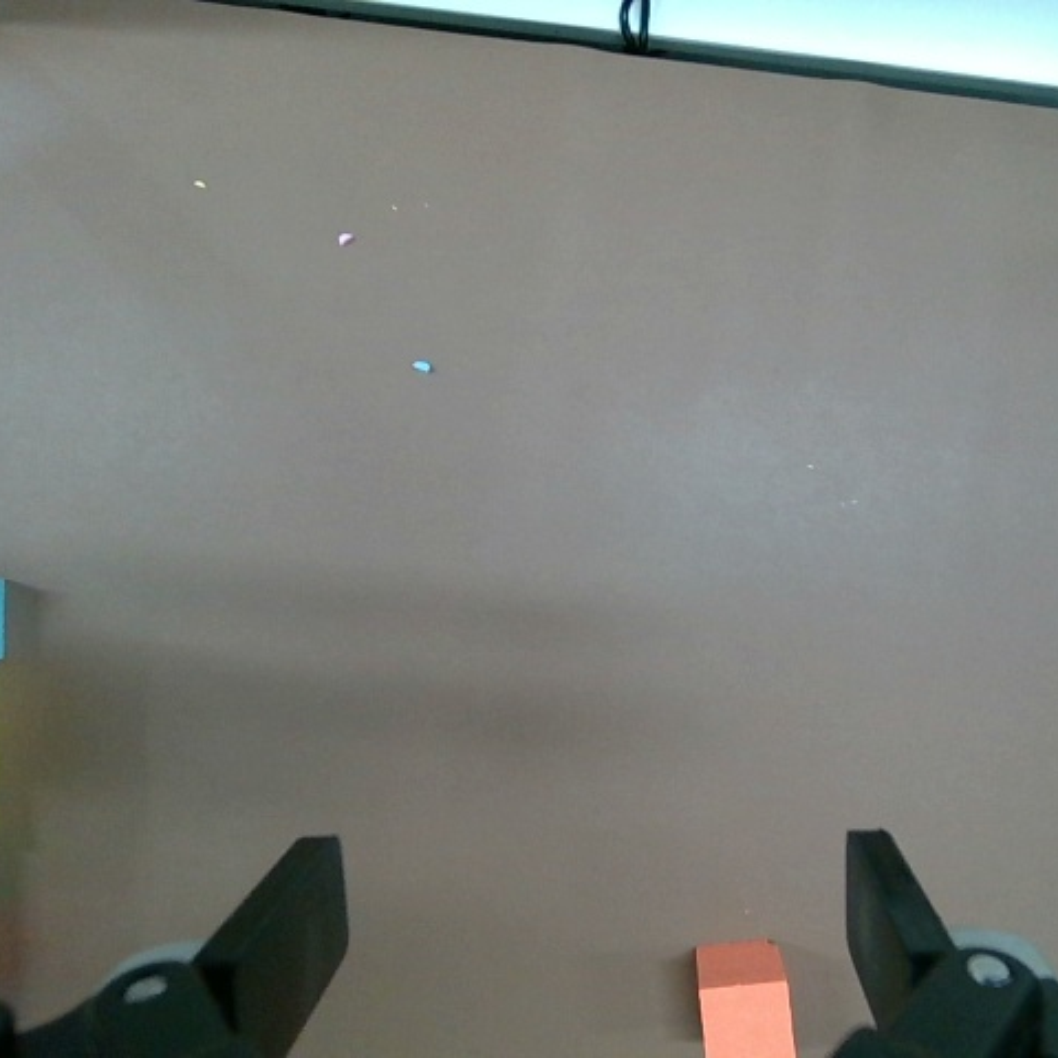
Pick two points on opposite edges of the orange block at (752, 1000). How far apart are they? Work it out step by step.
Actual span ≈ 5.8 cm
Edges: (702, 1006), (788, 997)
Span in pixels = √((788 − 702)² + (1006 − 997)²) = 86 px
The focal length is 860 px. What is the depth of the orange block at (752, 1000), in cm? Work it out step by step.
Distance = focal length × actual span ÷ span in pixels = 860 × 5.8 ÷ 86 = 58.0 cm
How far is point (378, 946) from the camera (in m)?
0.622
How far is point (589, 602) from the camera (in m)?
0.618
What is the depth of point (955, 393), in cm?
61.6
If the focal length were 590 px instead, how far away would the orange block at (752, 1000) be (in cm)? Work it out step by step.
Distance = focal length × actual span ÷ span in pixels = 590 × 5.8 ÷ 86 = 39.8 cm
